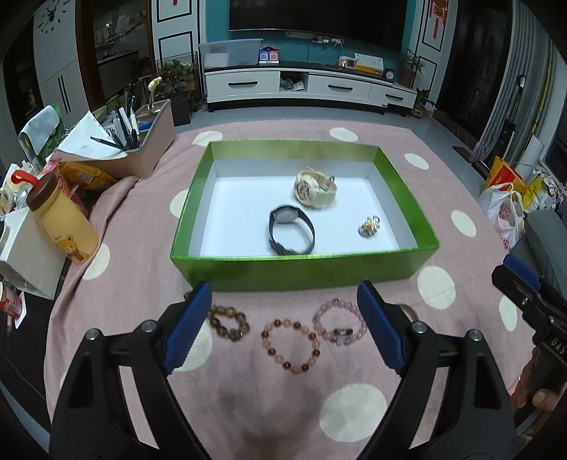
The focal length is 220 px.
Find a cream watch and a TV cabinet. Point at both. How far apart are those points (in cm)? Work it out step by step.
Cream watch: pixel (315, 189), depth ≈ 29.3 cm
TV cabinet: pixel (308, 85), depth ≈ 155.0 cm
Gap in the image plane ≈ 112.9 cm
Depth gap = 155.0 − 29.3 = 125.7 cm
Total distance = √(gap in the image plane² + depth gap²) = √(112.9² + 125.7²) = 169.0 cm
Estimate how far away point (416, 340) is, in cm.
6.3
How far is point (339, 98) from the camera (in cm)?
166.7
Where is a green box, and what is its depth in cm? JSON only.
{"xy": [301, 272], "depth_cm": 20.1}
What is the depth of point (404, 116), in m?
1.932
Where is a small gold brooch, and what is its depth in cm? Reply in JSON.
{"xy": [369, 225], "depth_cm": 28.0}
